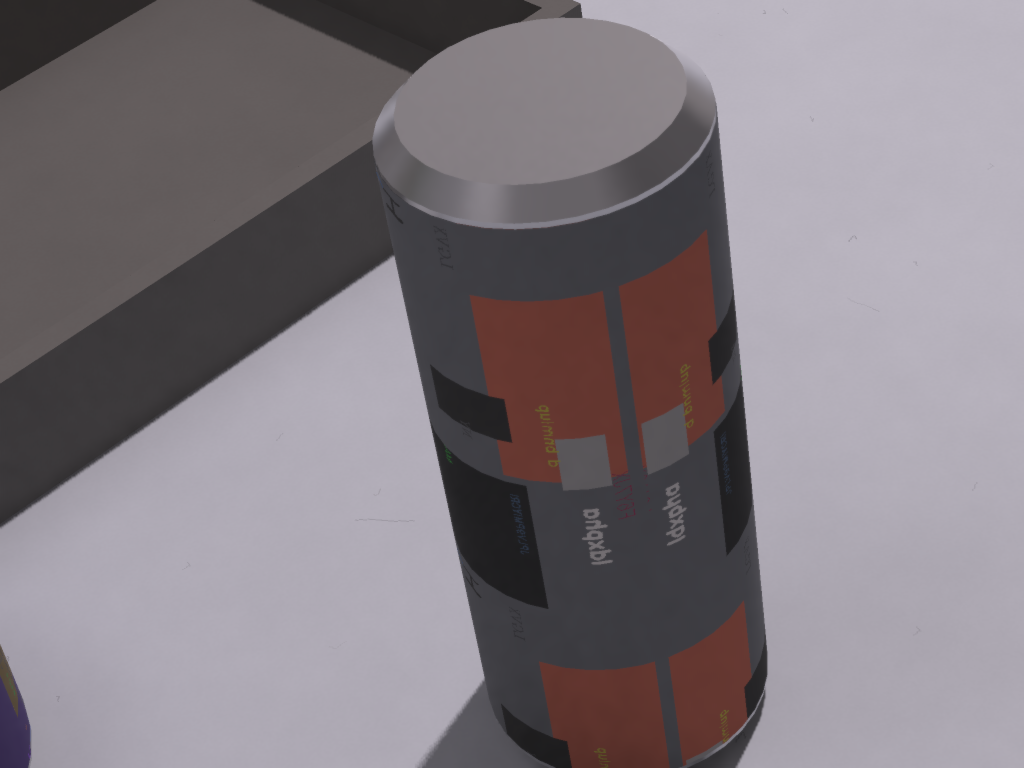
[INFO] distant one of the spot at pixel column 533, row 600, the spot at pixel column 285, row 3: the spot at pixel column 285, row 3
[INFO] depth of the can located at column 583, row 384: 13.7 in
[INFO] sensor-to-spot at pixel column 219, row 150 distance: 23.0 in
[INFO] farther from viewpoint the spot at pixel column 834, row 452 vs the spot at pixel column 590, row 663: the spot at pixel column 834, row 452
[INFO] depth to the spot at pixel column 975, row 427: 18.6 in
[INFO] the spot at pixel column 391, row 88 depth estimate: 23.4 in
